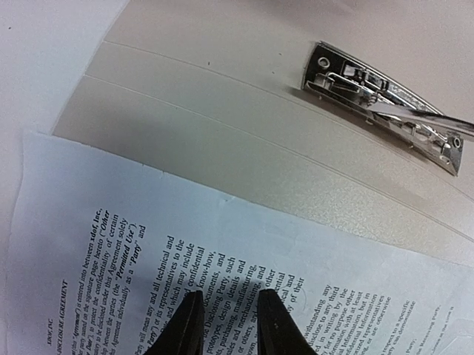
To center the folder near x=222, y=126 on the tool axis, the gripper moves 0.003 m to the left and 0.061 m up.
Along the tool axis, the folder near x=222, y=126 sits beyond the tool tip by 0.039 m.
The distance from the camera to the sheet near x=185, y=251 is 0.097 m.
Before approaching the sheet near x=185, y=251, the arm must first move 0.018 m to the left and 0.018 m up.
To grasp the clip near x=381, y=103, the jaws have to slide right.
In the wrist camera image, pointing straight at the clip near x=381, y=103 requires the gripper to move up.
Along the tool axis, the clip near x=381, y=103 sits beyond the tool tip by 0.040 m.
